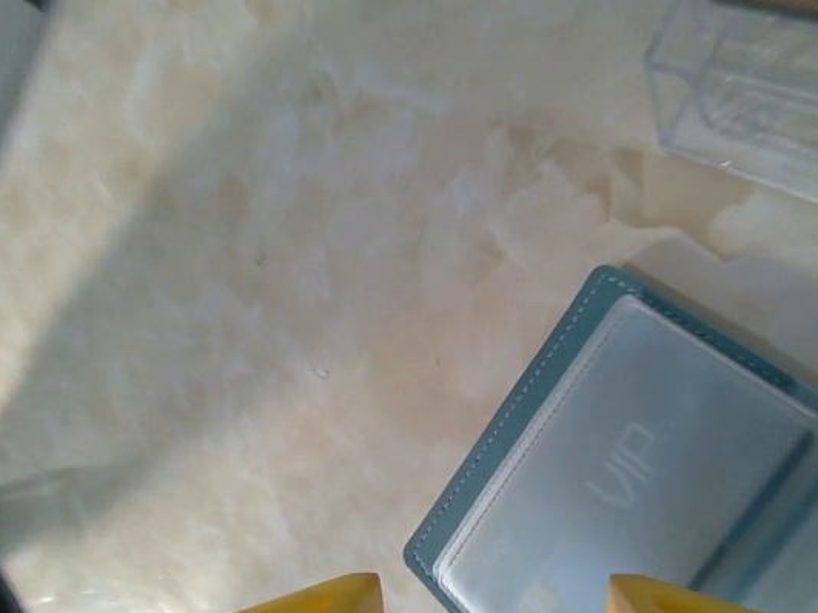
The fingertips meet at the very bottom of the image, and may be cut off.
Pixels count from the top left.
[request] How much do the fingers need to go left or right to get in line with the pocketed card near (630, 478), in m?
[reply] Right by 0.034 m.
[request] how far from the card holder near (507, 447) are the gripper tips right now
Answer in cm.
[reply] 7.6 cm.
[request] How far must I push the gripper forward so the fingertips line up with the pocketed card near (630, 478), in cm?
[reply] 5.5 cm.
